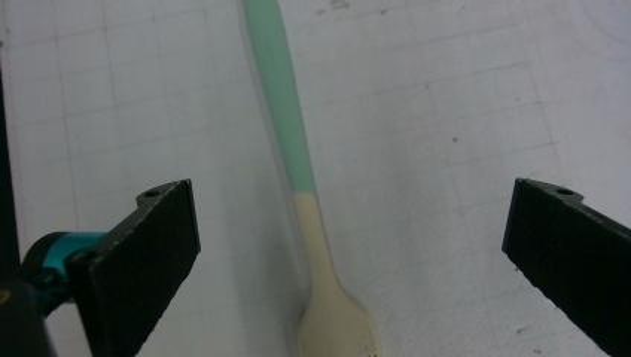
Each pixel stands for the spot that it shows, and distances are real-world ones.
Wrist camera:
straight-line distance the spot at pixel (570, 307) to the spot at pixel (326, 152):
0.099 m.
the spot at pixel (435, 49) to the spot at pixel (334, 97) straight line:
0.052 m.
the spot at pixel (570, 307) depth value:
0.070 m.
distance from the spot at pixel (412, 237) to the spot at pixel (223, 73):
0.113 m.
